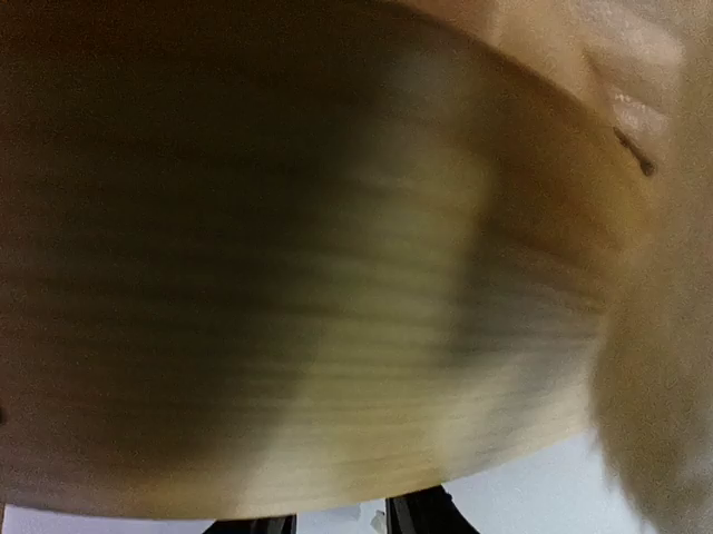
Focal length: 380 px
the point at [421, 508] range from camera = 0.062 metres
